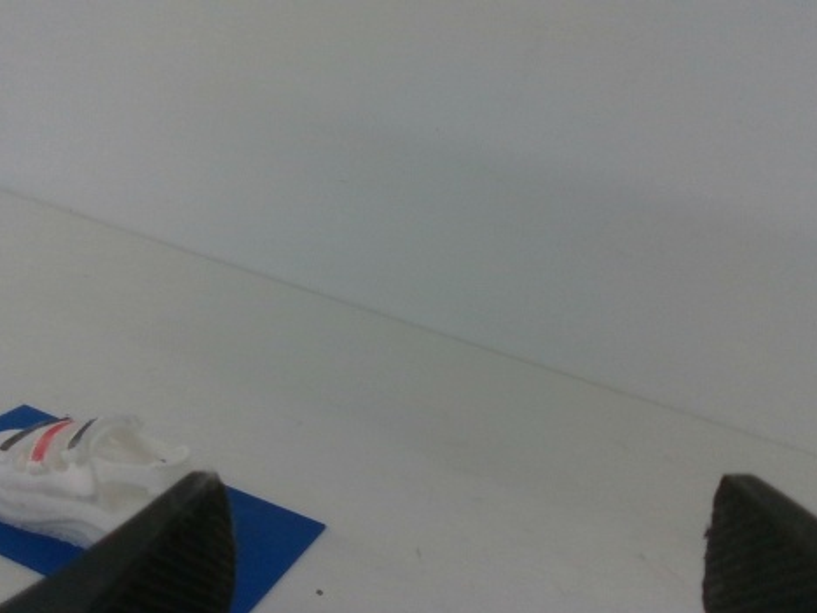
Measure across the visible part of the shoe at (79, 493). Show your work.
Actual size ≈ 5.8 cm
Opposite edges: (79, 420), (79, 545)
Size in the image = 545 − 420 = 125 px
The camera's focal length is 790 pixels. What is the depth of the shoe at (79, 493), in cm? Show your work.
Depth = focal length × actual size ÷ size in the image = 790 × 5.8 ÷ 125 = 36.7 cm
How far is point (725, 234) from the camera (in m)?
0.60
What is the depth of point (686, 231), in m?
0.61
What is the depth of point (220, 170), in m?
0.73
